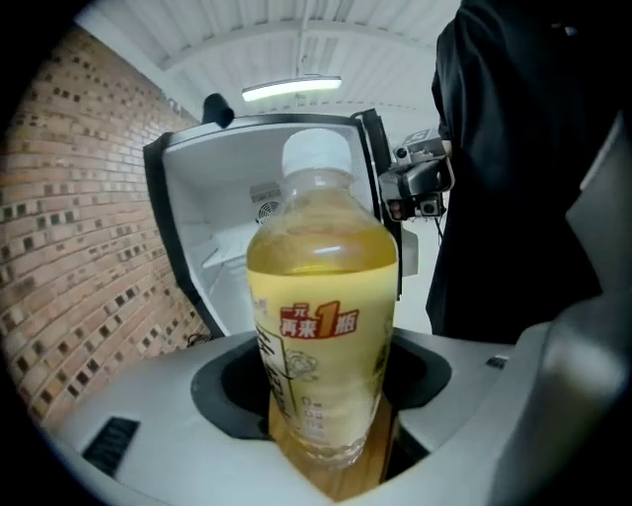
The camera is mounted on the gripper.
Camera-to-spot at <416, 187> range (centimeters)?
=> 15.0
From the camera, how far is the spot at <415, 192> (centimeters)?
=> 15.2
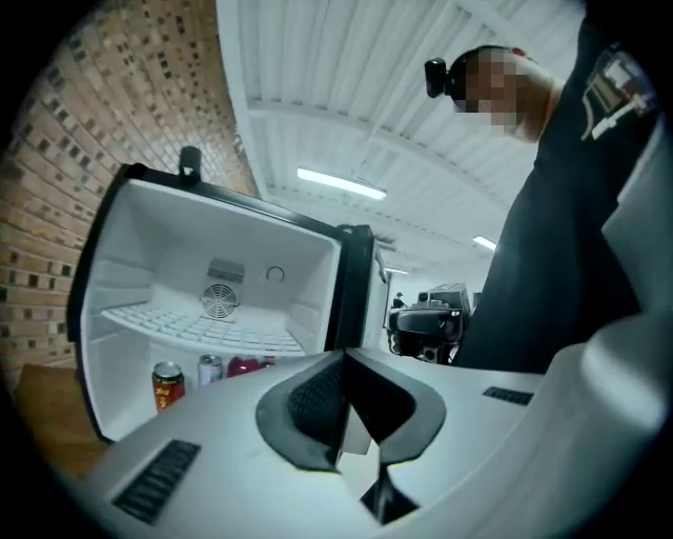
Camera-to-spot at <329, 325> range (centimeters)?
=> 22.6
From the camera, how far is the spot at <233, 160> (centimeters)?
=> 137.3
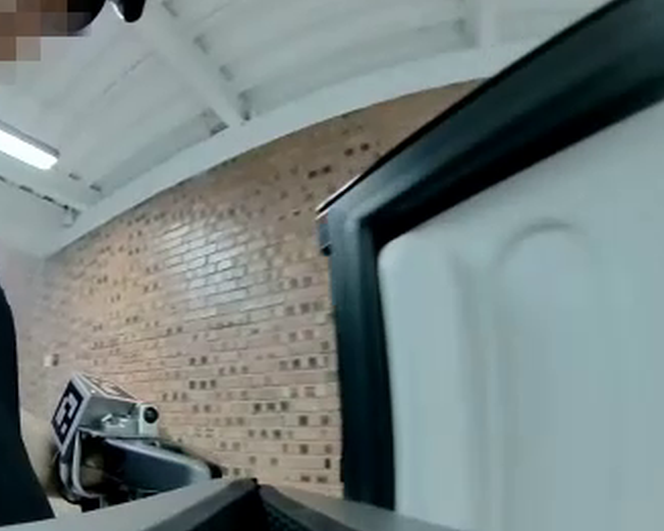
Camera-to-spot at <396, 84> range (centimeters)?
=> 162.4
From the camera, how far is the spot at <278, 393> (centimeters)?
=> 127.5
